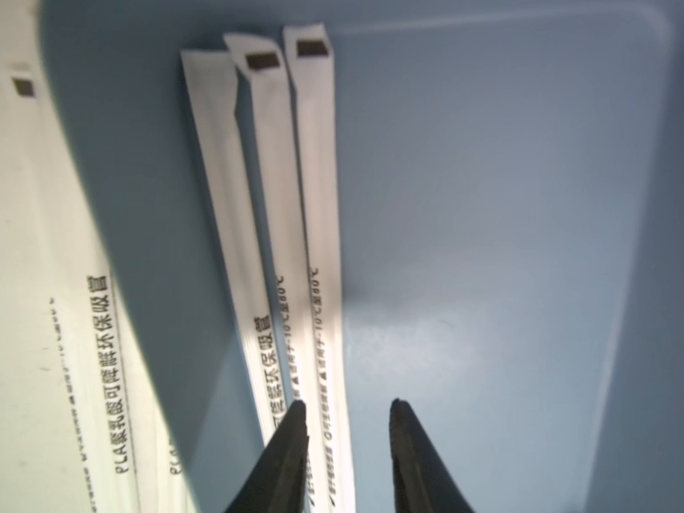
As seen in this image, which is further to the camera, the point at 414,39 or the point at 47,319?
the point at 47,319

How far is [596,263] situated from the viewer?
114 mm

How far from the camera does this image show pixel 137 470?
144 mm

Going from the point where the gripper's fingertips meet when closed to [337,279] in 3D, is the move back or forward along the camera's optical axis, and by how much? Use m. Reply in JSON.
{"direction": "forward", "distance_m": 0.019}

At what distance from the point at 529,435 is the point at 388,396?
3.03 inches

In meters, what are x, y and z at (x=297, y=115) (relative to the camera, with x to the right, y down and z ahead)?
(-0.015, -0.044, 0.097)

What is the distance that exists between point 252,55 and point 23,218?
0.328 ft

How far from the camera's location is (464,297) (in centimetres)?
11.9

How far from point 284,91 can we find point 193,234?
0.057 meters

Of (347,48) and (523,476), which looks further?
(523,476)

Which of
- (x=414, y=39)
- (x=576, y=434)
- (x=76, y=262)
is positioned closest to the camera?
(x=414, y=39)

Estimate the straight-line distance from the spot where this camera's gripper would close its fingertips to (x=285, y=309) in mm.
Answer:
46

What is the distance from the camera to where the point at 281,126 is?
0.319 feet

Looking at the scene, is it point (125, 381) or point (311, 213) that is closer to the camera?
point (311, 213)

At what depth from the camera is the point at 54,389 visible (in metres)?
0.130

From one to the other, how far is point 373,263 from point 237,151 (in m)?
0.063

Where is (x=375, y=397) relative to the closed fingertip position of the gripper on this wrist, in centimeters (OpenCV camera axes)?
(1.1, 1.2, 3.8)

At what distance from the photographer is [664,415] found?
0.113m

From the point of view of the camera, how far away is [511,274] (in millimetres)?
116

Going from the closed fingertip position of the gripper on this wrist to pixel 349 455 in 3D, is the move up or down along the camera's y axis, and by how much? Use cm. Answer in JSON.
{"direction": "down", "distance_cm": 4.1}

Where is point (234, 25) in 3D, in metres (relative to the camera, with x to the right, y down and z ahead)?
(-0.033, -0.067, 0.090)

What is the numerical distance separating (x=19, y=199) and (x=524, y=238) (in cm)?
18.8

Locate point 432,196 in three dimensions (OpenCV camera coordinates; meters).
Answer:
(0.034, -0.021, 0.106)

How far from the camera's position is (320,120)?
96mm

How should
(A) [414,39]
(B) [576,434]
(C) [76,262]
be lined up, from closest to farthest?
(A) [414,39] → (C) [76,262] → (B) [576,434]

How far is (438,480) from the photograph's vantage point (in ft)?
0.205

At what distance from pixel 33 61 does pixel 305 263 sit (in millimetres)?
104
